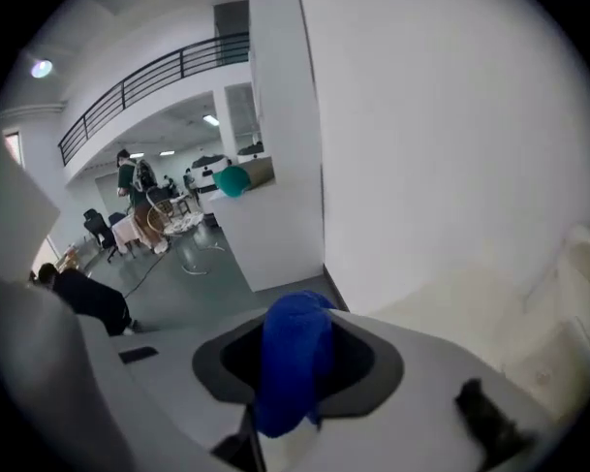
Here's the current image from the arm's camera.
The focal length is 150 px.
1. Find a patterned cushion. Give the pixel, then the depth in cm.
I don't see a patterned cushion.
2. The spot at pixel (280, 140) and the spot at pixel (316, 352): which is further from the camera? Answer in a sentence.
The spot at pixel (280, 140) is the more distant one.
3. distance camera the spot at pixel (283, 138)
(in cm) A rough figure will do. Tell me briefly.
Close to 62 cm.
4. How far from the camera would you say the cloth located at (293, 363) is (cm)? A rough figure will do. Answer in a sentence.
Its depth is about 6 cm.
